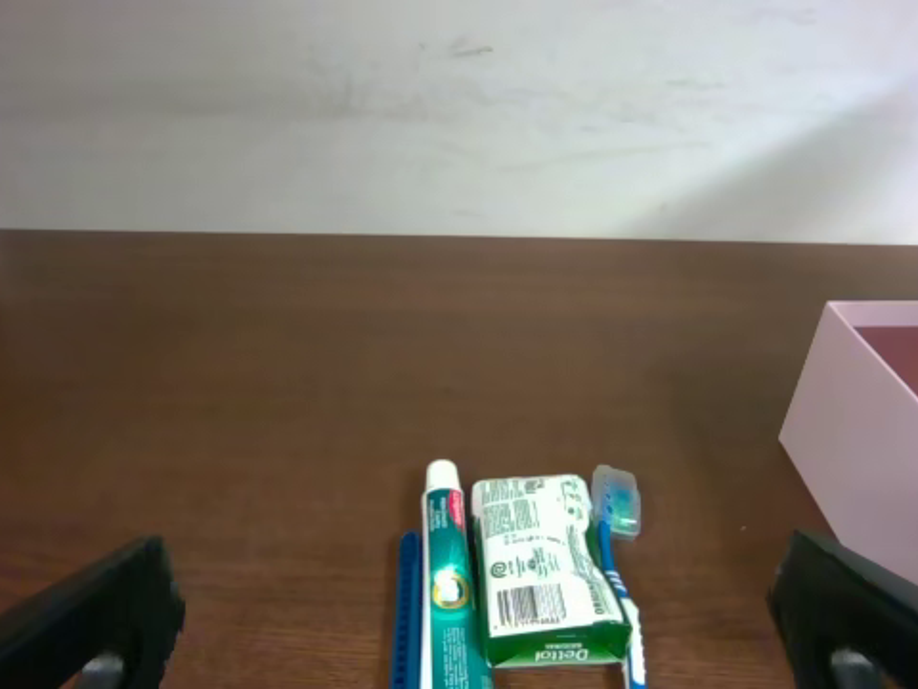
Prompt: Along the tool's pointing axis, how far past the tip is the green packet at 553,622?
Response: About 93 millimetres.

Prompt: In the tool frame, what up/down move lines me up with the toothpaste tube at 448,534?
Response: 129 millimetres down.

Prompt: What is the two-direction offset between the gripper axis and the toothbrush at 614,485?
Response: 69 millimetres right / 133 millimetres down.

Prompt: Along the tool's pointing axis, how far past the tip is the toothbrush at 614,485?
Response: About 186 millimetres.

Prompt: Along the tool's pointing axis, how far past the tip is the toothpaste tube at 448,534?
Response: About 145 millimetres.

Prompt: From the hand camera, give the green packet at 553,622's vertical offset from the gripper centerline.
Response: 124 millimetres down.

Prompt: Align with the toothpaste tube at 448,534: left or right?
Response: Left.

